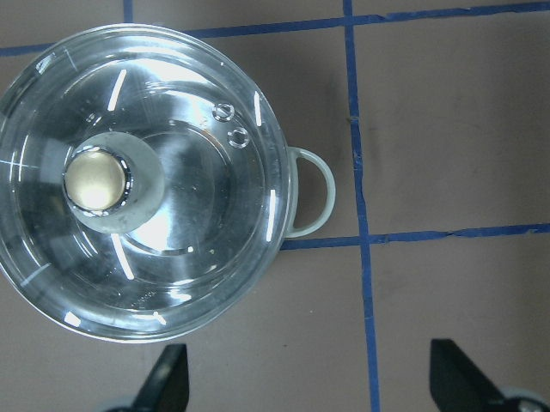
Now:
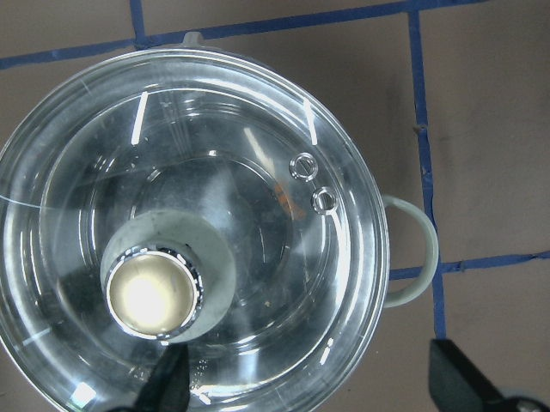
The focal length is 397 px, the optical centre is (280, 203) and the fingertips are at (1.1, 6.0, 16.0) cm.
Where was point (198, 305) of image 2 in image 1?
[127, 191]
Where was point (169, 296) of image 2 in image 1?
[107, 181]
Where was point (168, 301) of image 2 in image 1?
[105, 185]
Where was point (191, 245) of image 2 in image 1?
[131, 158]
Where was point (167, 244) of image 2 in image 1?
[110, 147]
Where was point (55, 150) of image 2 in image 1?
[50, 95]
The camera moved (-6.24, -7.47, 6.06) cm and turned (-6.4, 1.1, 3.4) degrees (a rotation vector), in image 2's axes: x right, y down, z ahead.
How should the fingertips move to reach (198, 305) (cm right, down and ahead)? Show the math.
Same point in image 1: (127, 191)
Lens distortion: small
With the camera's turn undone = (127, 191) rotated by (6.4, -1.1, -3.4) degrees = (115, 156)
Shift in y = 156 - 305 = -149 px
Pixels from centre = 156 - 203 = -47 px
Depth = (focal length · move down - pixels from centre · move ahead) / shift = (397 · (-7.47) - (-47) · 6.06) / (-149) = (-2965.59 - (-284.82)) / (-149) = -2680.77 / (-149) = 18.0 cm
Right of the camera = (x - centre x) · depth / focal length = (198 - 280) · 18.0 / 397 = -3.7 cm
Down from the camera = (y - centre y) · depth / focal length = (305 - 203) · 18.0 / 397 = 4.6 cm
From the fingertips = (right, down, depth) - fingertips = (-3.7, 4.6, 18.0) - (1.1, 6.0, 16.0) = (-4.8, -1.4, 2.0) cm
Between the fingers? no
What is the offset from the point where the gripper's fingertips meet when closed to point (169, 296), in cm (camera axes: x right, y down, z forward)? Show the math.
Same point in image 1: (107, 181)
Lens distortion: small
With the camera's turn undone = (107, 181) rotated by (6.4, -1.1, -3.4) degrees = (94, 146)
Shift in y = 146 - 296 = -150 px
Pixels from centre = 146 - 203 = -57 px
Depth = (focal length · move down - pixels from centre · move ahead) / shift = (397 · (-7.47) - (-57) · 6.06) / (-150) = (-2965.59 - (-345.42)) / (-150) = -2620.17 / (-150) = 17.5 cm
Right of the camera = (x - centre x) · depth / focal length = (169 - 280) · 17.5 / 397 = -4.9 cm
Down from the camera = (y - centre y) · depth / focal length = (296 - 203) · 17.5 / 397 = 4.1 cm
From the fingertips = (right, down, depth) - fingertips = (-4.9, 4.1, 17.5) - (1.1, 6.0, 16.0) = (-6.0, -1.9, 1.5) cm
Between the fingers? no
